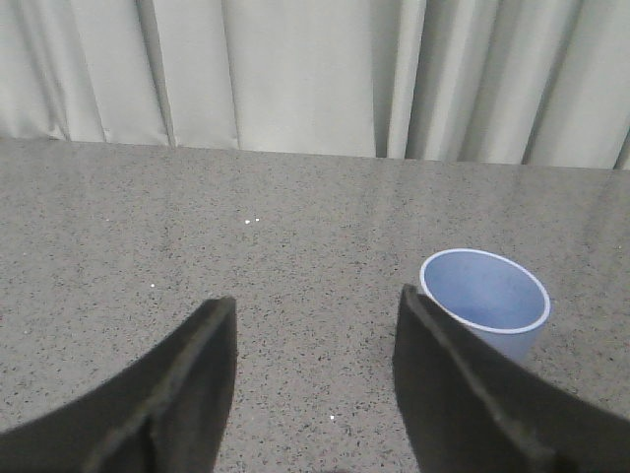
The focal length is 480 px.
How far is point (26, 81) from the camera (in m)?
0.629
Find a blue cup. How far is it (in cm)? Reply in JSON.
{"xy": [486, 291], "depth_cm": 34.7}
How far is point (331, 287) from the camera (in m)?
0.454
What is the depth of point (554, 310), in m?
0.445
